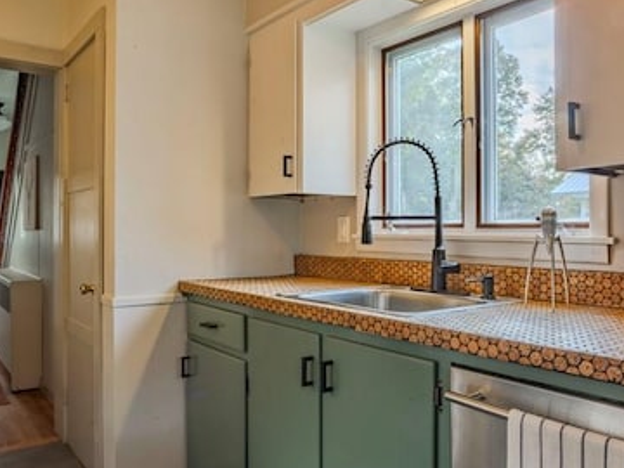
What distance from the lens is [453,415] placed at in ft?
4.19

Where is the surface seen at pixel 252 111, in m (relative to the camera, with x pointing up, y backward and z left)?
(0.59, -2.66, 0.29)

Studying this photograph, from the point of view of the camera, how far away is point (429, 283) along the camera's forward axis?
213 centimetres

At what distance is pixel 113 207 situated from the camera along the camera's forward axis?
2.36 meters

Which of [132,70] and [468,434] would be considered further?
[132,70]

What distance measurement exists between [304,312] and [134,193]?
108 cm

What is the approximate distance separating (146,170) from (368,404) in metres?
1.46

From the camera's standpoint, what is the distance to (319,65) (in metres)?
2.41

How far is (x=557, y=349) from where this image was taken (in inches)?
42.2

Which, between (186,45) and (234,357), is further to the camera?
(186,45)

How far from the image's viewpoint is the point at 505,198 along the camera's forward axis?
1999 millimetres

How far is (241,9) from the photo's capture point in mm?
2710

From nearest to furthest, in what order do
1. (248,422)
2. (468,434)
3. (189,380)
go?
(468,434) → (248,422) → (189,380)

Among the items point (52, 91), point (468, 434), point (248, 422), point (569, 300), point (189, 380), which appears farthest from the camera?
point (52, 91)

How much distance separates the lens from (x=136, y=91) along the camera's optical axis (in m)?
2.39

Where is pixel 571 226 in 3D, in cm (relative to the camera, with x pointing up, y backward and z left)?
(3, -174, -83)

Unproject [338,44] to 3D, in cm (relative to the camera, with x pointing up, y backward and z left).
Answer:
(86, -247, -12)

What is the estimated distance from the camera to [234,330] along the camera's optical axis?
2.12 m

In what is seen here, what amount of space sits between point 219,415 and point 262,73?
153 centimetres

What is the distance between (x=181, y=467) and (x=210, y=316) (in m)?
0.75

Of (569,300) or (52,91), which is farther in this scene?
(52,91)

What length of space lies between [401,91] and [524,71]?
0.64 meters

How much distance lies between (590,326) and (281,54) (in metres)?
1.75
